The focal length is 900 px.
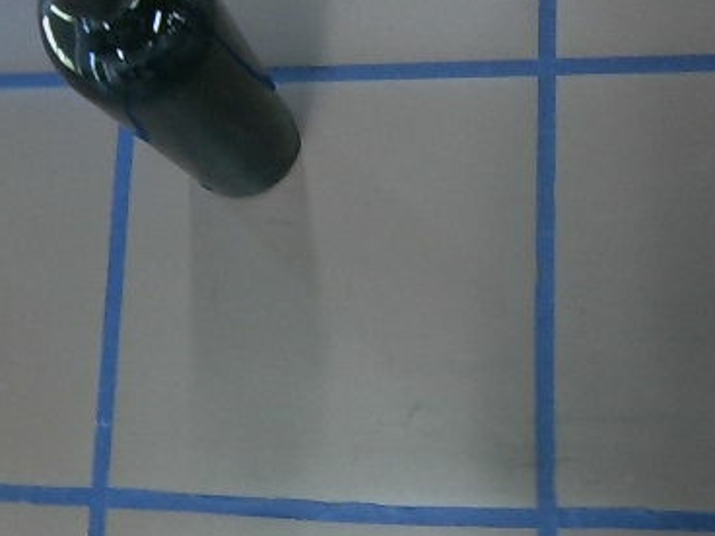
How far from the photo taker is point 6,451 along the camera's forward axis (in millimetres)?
508

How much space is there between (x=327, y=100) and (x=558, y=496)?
0.827 ft

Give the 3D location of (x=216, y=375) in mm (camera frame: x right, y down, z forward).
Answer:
(-77, 59, 495)

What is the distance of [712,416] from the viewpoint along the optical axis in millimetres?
446

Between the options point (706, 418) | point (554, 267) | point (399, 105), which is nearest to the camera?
point (706, 418)

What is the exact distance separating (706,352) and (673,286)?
0.038 metres

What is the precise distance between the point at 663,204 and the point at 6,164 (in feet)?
1.234

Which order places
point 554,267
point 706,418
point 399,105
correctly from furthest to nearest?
point 399,105 > point 554,267 > point 706,418

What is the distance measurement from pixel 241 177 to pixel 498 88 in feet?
0.489

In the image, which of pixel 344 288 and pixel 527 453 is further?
pixel 344 288

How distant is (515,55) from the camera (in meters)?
0.503

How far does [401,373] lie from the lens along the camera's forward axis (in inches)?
18.81

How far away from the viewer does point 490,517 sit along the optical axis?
455 millimetres

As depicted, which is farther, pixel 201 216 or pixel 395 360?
pixel 201 216

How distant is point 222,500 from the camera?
481 millimetres

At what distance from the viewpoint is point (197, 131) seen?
0.406 m

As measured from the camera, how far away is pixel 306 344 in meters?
0.490

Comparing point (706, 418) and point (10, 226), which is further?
point (10, 226)

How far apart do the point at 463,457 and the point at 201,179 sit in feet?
0.662

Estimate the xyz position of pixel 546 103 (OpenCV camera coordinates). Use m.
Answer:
(0.104, -0.089, 0.494)

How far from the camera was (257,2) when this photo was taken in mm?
537

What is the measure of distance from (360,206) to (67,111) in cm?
18.7

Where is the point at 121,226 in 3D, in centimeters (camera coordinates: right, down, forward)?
(-13.5, -2.4, 52.3)
